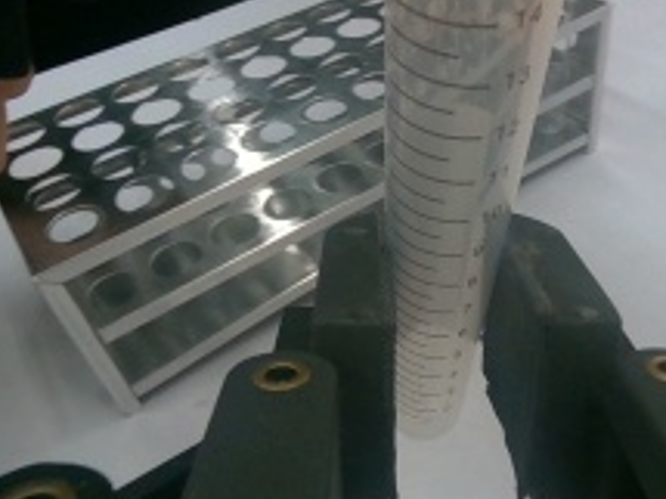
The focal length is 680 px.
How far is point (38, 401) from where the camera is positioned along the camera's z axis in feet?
0.865

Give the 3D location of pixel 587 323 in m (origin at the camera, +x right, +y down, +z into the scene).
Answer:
(0.028, 0.008, 0.073)

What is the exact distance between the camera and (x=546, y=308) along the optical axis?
0.244 ft

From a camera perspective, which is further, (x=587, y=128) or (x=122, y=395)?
(x=587, y=128)

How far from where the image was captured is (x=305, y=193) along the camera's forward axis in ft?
0.853

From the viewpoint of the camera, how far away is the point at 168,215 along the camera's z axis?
0.715 feet

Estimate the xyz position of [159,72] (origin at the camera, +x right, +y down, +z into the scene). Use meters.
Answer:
(-0.070, -0.072, 0.286)

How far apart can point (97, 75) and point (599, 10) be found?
1.061 feet

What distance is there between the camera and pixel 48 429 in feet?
0.829

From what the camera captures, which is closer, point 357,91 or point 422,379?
point 422,379

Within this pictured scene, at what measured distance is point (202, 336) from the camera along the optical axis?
25.4cm

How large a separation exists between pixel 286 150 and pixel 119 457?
0.121 m

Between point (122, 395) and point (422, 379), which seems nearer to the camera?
point (422, 379)

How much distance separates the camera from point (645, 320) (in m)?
0.240

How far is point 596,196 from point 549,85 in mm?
54

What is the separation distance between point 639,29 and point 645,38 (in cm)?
1.3

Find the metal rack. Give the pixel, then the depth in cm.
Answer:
(246, 172), 22.6 cm

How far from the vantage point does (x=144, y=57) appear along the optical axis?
473 mm
